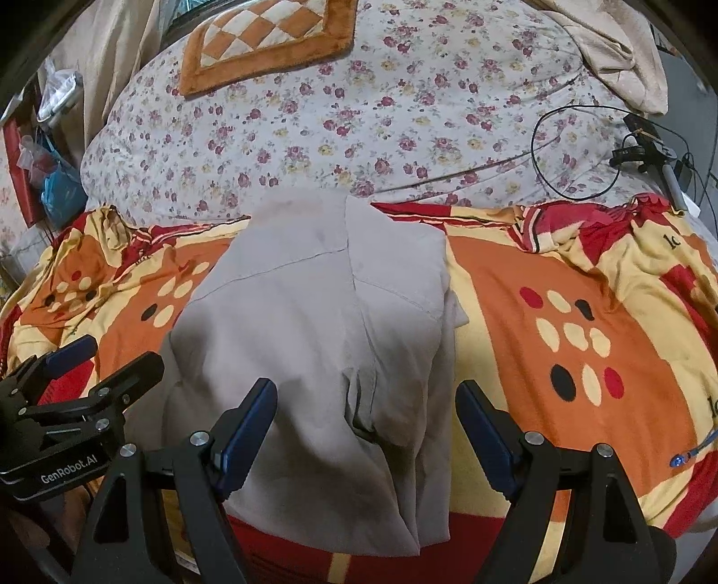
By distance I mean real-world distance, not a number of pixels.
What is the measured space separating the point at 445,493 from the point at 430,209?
409 millimetres

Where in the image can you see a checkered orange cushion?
(269, 40)

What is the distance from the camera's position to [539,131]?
35.7 centimetres

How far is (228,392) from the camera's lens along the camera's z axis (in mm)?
137

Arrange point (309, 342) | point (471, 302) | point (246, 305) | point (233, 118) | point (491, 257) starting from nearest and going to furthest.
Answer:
point (309, 342) → point (246, 305) → point (471, 302) → point (491, 257) → point (233, 118)

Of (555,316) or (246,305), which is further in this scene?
(555,316)

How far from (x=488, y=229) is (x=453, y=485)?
0.359 m

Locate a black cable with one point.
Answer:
[579,148]

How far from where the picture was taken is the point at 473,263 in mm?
307

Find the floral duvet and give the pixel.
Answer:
[359, 112]

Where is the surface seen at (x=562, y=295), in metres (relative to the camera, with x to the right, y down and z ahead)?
(0.232, -0.013, 0.261)

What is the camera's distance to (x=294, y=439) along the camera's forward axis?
0.375 ft

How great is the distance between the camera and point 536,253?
0.330 metres

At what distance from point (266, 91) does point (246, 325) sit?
0.505 meters

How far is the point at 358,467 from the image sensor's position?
4.08 inches

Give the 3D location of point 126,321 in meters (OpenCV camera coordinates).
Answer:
(-0.332, 0.021, 0.279)

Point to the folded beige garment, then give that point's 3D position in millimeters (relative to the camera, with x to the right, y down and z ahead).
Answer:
(313,351), at (-26, 23, 142)

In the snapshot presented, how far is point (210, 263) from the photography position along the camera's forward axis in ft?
1.186

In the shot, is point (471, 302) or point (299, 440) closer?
point (299, 440)

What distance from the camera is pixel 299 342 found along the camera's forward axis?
0.146 meters

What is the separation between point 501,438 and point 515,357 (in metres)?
0.158
